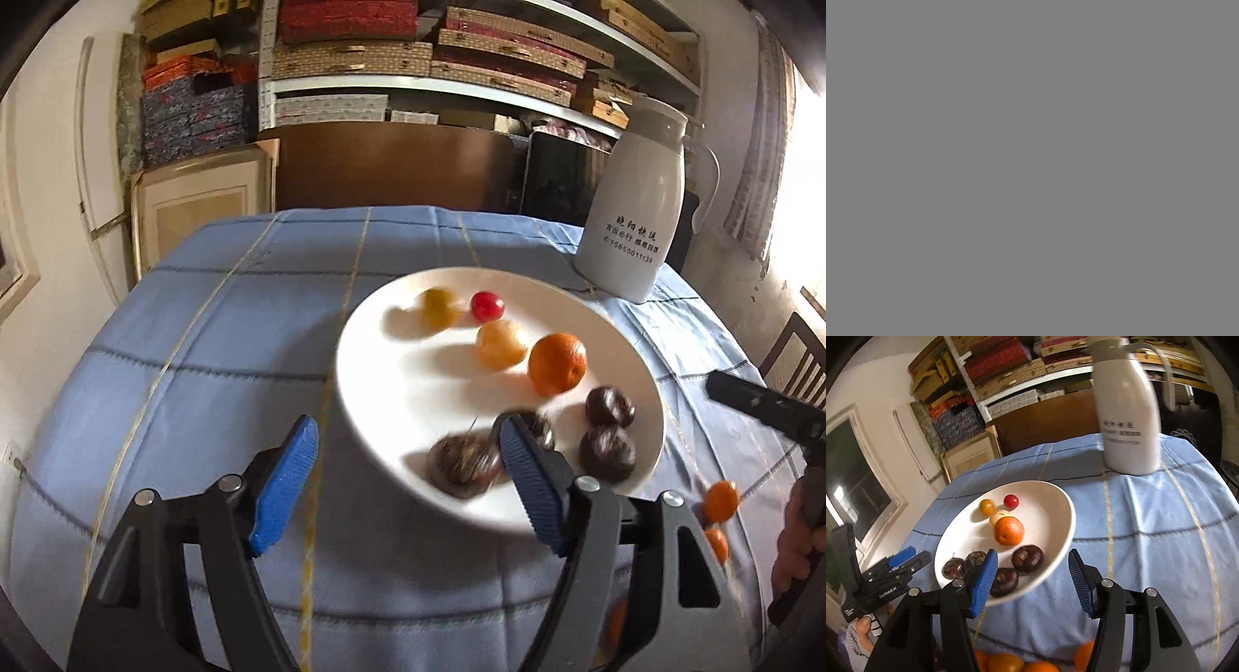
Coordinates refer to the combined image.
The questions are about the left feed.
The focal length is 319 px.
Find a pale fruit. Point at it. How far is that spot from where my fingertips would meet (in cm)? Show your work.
Where the fingertips would meet: pixel (407, 423), depth: about 13.1 cm
Pale fruit: pixel (499, 344), depth: about 23.5 cm
Ahead = object depth - fingertip depth = 23.5 - 13.1 = 10.4 cm
Right of the fingertips: about 7.0 cm
Down from the fingertips: about -3.2 cm
Distance = sqrt(ahead^2 + right^2 + down^2) = sqrt(10.4^2 + 7.0^2 + (-3.2)^2) = 12.9 cm
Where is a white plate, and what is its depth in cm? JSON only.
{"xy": [392, 372], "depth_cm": 23.4}
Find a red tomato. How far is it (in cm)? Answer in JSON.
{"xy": [487, 306], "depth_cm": 28.0}
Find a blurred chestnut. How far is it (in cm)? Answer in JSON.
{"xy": [462, 465], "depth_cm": 15.2}
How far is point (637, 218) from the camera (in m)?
0.315
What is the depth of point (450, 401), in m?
0.222
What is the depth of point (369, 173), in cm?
98.0
